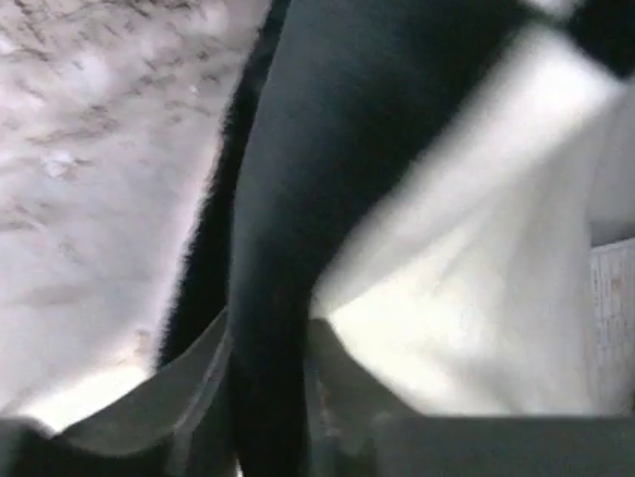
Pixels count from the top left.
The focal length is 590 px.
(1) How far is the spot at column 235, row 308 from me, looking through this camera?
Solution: 13.1 cm
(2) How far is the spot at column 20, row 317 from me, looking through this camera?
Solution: 13.8 cm
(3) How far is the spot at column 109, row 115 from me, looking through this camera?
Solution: 14.3 cm
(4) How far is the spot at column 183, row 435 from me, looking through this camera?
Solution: 7.0 cm
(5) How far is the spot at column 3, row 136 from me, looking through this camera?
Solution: 12.5 cm
